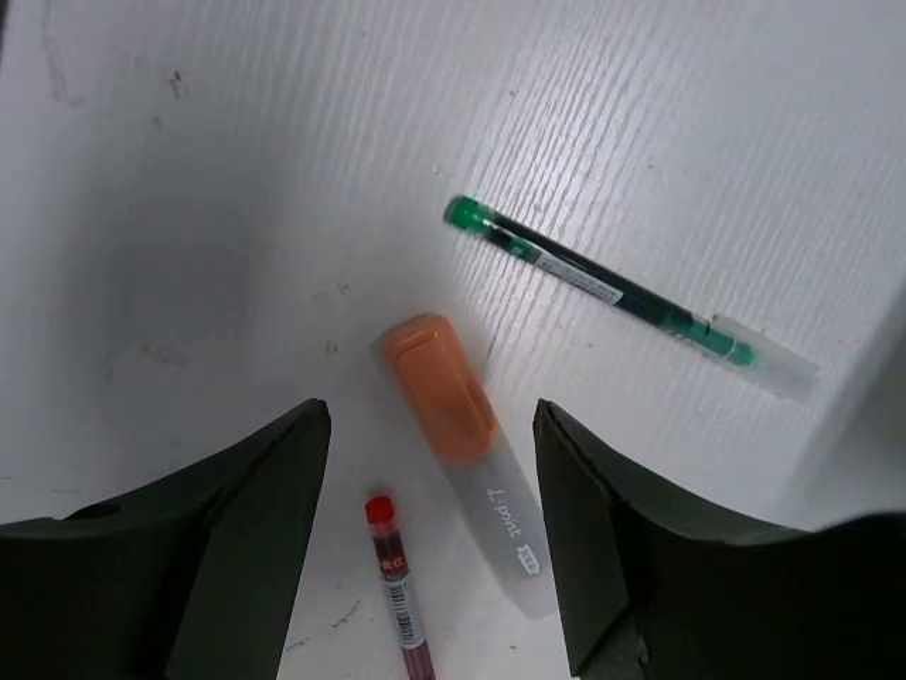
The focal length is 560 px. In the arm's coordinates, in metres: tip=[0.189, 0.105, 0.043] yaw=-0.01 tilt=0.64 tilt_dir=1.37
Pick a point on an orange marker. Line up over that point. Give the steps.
Orange marker: pixel (453, 452)
Spot straight below the gripper: (423, 384)
Gap right in the picture: about 0.010 m
Gap up in the picture: about -0.024 m
Picture right, in the arm's axes = (cos(yaw), sin(yaw)) = (cos(-0.01), sin(-0.01)) = (1.000, -0.010)
Picture up, in the arm's axes = (-sin(yaw), cos(yaw)) = (0.010, 1.000)
Move = gap right * picture right + gap up * picture up = 0.010 * (1.000, -0.010) + (-0.024) * (0.010, 1.000) = (0.010, -0.024) m
New position = tip + move = (0.189, 0.105) + (0.010, -0.024) = (0.199, 0.081) m
Distance to move = sqrt(0.010^2 + (-0.024)^2) = 0.026 m
Lined up already (within 0.02 m)? 0.026 >= 0.02, so no
